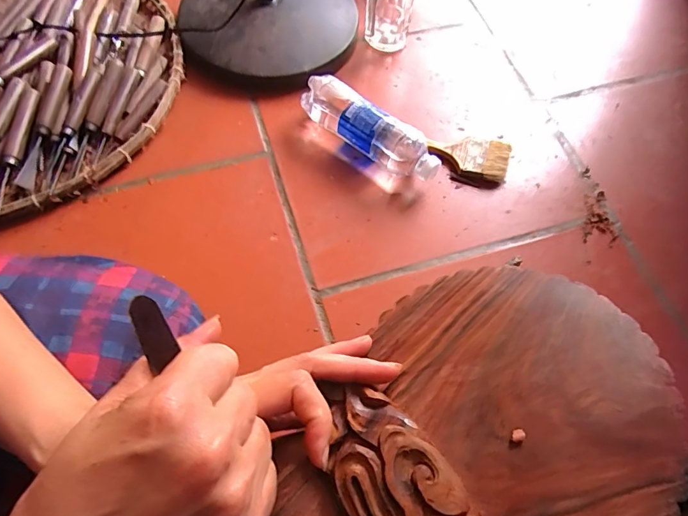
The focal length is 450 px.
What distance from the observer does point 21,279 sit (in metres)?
0.359

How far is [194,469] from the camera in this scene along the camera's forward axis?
5.88 inches

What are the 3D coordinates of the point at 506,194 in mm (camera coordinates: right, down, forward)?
(223, -85, 609)

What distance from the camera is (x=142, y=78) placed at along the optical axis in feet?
2.232

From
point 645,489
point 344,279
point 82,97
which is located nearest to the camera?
point 645,489

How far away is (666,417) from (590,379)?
0.037 metres

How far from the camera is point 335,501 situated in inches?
8.94

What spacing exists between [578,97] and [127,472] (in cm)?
78.4

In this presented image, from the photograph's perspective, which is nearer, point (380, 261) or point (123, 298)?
point (123, 298)

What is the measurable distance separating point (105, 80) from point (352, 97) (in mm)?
337

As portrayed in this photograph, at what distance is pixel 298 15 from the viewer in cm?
72.4

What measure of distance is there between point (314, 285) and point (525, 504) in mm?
366

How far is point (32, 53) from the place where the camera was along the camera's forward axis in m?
0.693

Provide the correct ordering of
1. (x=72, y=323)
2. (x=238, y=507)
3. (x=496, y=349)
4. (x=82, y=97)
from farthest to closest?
1. (x=82, y=97)
2. (x=72, y=323)
3. (x=496, y=349)
4. (x=238, y=507)

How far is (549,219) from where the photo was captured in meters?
0.585

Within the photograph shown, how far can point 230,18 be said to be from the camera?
2.289 feet

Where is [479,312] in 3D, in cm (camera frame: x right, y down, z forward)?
(8.3, 3.3, 26.7)

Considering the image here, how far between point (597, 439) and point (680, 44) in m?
0.843

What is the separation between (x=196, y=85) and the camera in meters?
0.689

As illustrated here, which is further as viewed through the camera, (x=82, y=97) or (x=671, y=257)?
(x=82, y=97)

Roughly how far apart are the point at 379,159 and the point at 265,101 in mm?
196

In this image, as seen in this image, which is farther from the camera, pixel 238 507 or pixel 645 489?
pixel 645 489

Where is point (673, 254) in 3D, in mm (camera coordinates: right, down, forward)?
(421, -4, 556)
